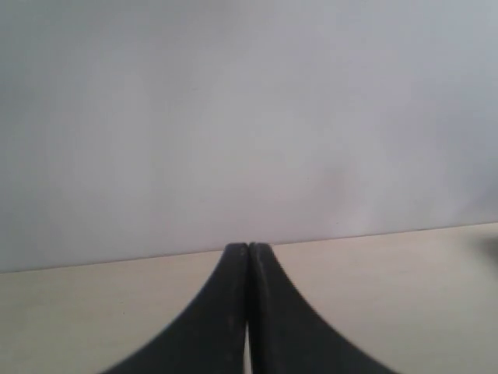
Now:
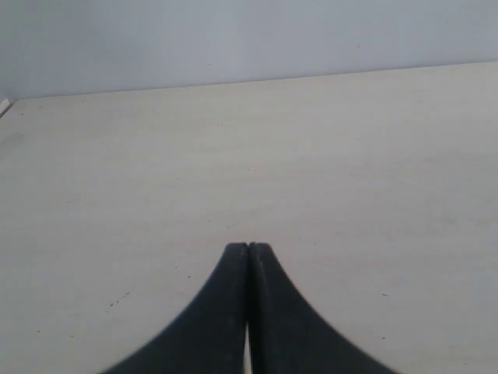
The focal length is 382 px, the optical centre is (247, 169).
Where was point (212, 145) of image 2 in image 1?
[114, 337]
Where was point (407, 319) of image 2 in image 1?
out of view
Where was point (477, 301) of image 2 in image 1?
out of view
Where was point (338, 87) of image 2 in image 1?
hidden
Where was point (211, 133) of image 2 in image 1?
[114, 323]
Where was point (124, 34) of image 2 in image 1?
[40, 228]
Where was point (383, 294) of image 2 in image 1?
out of view
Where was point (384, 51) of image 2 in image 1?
[255, 234]
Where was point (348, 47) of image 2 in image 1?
[229, 232]
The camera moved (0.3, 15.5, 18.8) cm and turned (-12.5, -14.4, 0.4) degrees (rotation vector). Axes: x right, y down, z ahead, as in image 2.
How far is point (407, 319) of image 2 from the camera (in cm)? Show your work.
In image 1: out of view, so can't triangulate
Estimated depth ≈ 28.8 cm
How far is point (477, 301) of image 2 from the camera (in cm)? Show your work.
In image 1: out of view, so can't triangulate
Estimated depth ≈ 29.6 cm
